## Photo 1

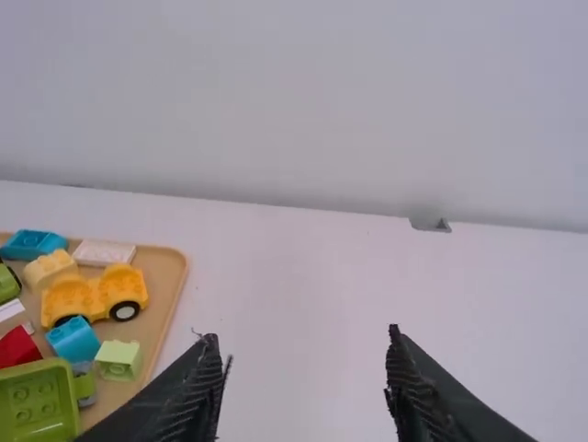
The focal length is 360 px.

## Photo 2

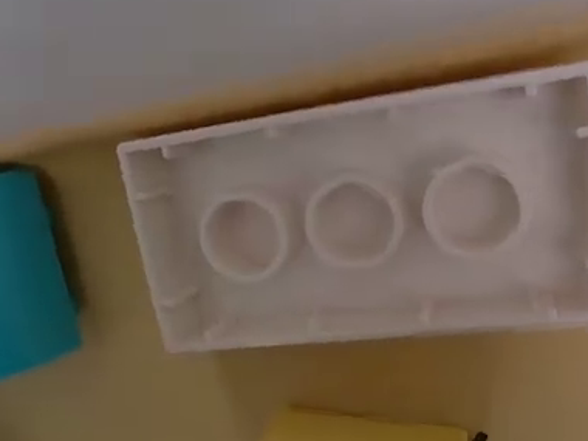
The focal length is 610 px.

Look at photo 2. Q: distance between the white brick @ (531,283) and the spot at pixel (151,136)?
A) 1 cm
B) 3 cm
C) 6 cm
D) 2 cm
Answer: C) 6 cm
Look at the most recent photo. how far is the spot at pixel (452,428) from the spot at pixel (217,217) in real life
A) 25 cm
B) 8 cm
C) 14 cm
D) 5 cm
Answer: D) 5 cm
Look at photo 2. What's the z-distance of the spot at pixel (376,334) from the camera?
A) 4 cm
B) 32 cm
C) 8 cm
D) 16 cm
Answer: C) 8 cm
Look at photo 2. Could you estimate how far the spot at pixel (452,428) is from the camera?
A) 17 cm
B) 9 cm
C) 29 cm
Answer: B) 9 cm
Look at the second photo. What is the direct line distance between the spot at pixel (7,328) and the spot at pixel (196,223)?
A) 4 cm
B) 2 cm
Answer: A) 4 cm
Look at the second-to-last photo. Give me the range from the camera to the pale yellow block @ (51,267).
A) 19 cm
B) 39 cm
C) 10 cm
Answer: B) 39 cm
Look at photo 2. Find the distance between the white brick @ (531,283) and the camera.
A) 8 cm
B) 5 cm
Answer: A) 8 cm
